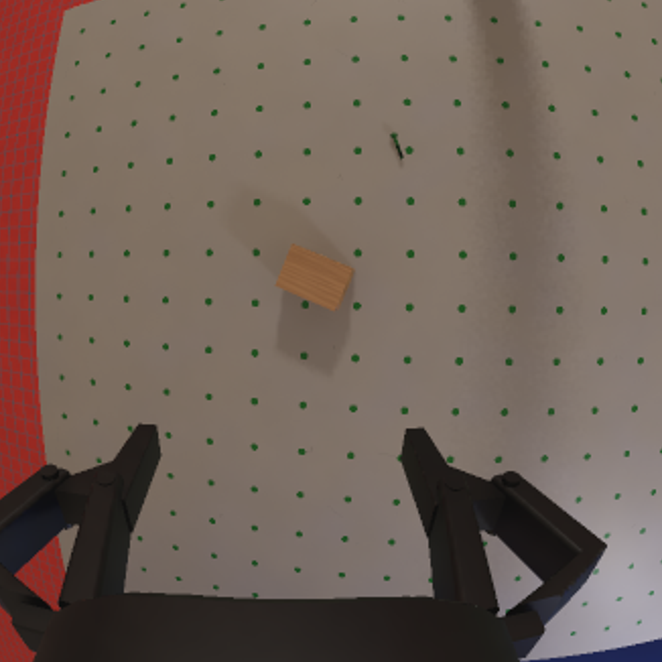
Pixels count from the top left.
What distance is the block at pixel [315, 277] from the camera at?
32.7 centimetres.

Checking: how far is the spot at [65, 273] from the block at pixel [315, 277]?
24.8 centimetres.

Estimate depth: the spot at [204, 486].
38.9 centimetres.

